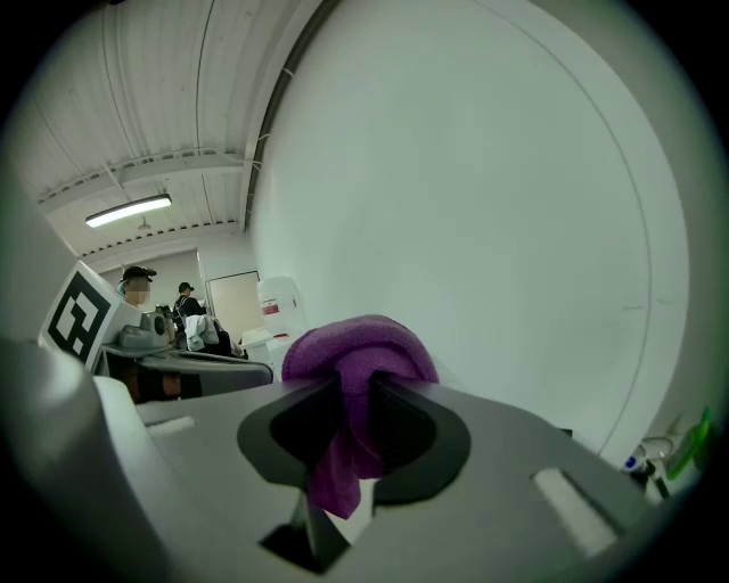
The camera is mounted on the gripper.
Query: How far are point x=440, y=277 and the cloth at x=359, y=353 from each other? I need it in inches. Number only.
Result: 13.7
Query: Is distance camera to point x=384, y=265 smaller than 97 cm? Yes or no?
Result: Yes
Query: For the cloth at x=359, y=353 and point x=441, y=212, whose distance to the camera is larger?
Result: point x=441, y=212
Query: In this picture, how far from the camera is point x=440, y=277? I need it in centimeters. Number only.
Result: 38.8
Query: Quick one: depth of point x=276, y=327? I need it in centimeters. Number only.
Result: 118.1
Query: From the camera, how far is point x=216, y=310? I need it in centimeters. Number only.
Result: 234.3
